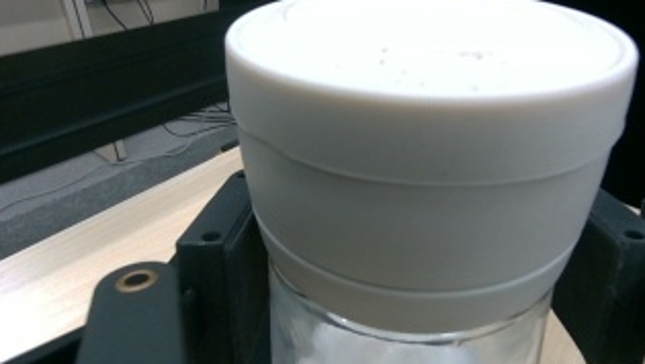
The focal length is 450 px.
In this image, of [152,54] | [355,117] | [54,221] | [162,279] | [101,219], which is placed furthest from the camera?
[54,221]

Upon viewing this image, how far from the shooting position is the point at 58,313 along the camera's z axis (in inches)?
17.57

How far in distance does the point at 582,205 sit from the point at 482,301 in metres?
0.021

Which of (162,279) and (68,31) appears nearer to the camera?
(162,279)

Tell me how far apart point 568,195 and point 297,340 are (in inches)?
1.95

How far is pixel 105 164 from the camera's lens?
183.7cm

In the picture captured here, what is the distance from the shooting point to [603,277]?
2.91 inches

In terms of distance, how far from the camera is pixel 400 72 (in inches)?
2.07

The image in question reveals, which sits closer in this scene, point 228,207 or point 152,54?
point 228,207

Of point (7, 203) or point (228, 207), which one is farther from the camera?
point (7, 203)

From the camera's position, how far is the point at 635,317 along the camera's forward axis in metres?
0.073

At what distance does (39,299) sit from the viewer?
460 mm

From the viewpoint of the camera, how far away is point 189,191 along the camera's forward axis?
2.001 feet

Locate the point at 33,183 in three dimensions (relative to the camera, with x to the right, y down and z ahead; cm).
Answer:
(-104.7, 0.0, 172.7)

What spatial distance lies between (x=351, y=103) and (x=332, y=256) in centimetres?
2.3

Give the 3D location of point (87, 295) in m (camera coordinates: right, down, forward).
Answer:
(-0.229, 0.111, 0.464)

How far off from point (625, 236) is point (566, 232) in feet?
0.056

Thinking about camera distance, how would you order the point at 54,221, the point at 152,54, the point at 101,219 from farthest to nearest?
the point at 54,221
the point at 101,219
the point at 152,54

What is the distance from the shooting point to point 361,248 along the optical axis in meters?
0.060

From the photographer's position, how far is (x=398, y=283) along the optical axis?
6.1 centimetres

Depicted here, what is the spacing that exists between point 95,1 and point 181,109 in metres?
1.550

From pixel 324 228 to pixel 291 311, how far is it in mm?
22

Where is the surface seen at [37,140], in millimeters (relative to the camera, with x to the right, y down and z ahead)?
(-166, -25, 276)
